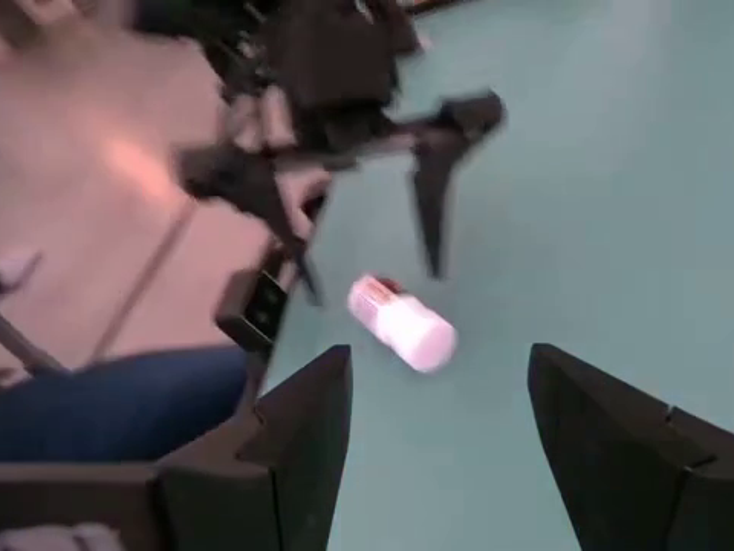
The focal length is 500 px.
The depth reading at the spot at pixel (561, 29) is forty-six centimetres.
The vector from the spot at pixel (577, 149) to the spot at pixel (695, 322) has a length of sixteen centimetres.
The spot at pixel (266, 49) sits twenty-five centimetres from the camera.
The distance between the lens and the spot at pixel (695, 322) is twenty-four centimetres.
